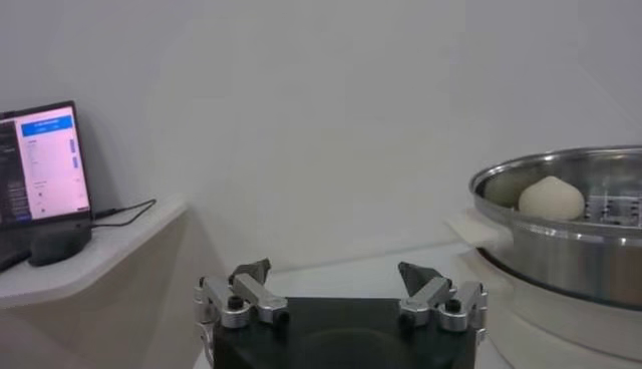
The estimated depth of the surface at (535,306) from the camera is 334 mm.
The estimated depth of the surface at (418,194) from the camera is 702 mm.
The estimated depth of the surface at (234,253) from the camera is 749 mm.
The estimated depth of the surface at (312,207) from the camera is 715 mm.
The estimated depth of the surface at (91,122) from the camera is 683 mm.
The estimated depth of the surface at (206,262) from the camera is 759 mm.
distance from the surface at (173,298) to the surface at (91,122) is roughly 432 mm
